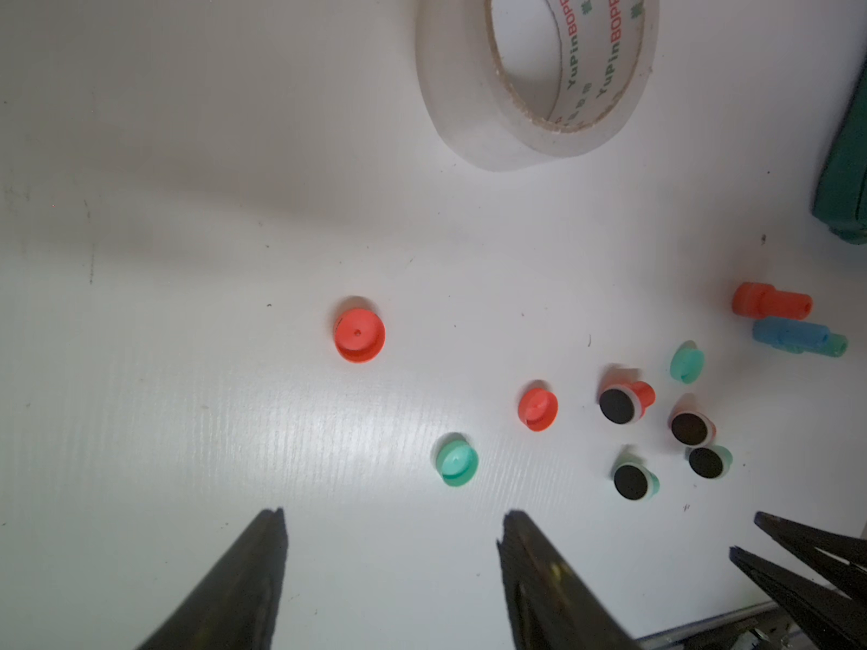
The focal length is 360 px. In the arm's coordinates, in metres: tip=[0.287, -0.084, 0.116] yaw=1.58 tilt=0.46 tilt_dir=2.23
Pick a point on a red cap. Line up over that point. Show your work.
Red cap: at (357, 326)
Spot straight below the gripper: (321, 389)
Error right in the image ≈ 0.019 m
Error up in the image ≈ 0.030 m
Image right, in the arm's axes = (cos(yaw), sin(yaw)) = (cos(1.58), sin(1.58)) = (-0.009, 1.000)
Image up, in the arm's axes = (-sin(yaw), cos(yaw)) = (-1.000, -0.009)
Move = error right * image right + error up * image up = 0.019 * (-0.009, 1.000) + 0.030 * (-1.000, -0.009) = (-0.030, 0.019) m
Goal = tip + move = (0.287, -0.084) + (-0.030, 0.019) = (0.257, -0.065) m
Length of the move = sqrt((-0.030)^2 + 0.019^2) = 0.036 m
Lined up before the move (within 0.02 m)? 0.036 >= 0.02, so no
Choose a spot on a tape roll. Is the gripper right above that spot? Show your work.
Tape roll: at (487, 125)
Spot straight below the gripper: (321, 389)
Error right in the image ≈ 0.067 m
Error up in the image ≈ 0.115 m
Image right, in the arm's axes = (cos(yaw), sin(yaw)) = (cos(1.58), sin(1.58)) = (-0.009, 1.000)
Image up, in the arm's axes = (-sin(yaw), cos(yaw)) = (-1.000, -0.009)
Move = error right * image right + error up * image up = 0.067 * (-0.009, 1.000) + 0.115 * (-1.000, -0.009) = (-0.116, 0.066) m
Goal = tip + move = (0.287, -0.084) + (-0.116, 0.066) = (0.171, -0.018) m
Length of the move = sqrt((-0.116)^2 + 0.066^2) = 0.133 m
Lined up (within 0.02 m)? 0.133 >= 0.02, so no
